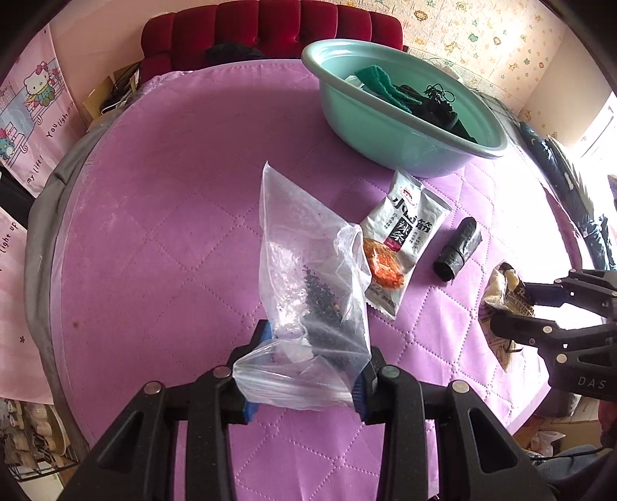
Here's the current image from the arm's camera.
I'd like to know the distance between point (292, 429) and the round table at pixel (173, 173). Give it in centimeters. Return JSON.
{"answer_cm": 25.8}
Find the distance between the round table at pixel (173, 173) and the camera. Give it in centimeters. Return JSON.
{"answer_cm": 20.5}
Point (292, 429) and point (191, 244): which is further from the camera? Return JSON.
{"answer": "point (191, 244)"}
How far does point (424, 343) lie from the point of view of this shot in centimeters? Return JSON.
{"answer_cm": 17.9}
Which is further off, point (435, 244) or point (108, 249)? Return JSON.
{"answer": "point (435, 244)"}
